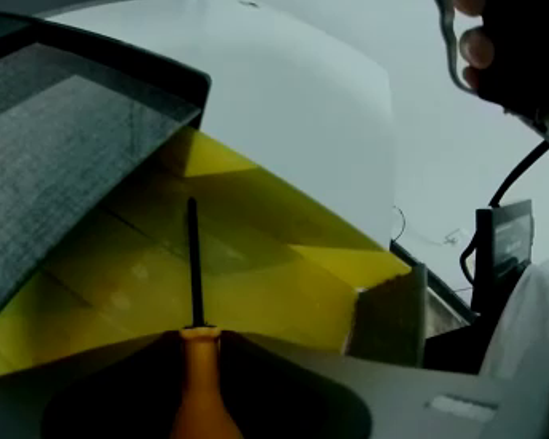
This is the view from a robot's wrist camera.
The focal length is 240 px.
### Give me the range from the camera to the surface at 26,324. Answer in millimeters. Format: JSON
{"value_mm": 70}

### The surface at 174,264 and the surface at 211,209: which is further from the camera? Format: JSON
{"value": "surface at 211,209"}

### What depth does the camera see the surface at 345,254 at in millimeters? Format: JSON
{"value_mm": 153}

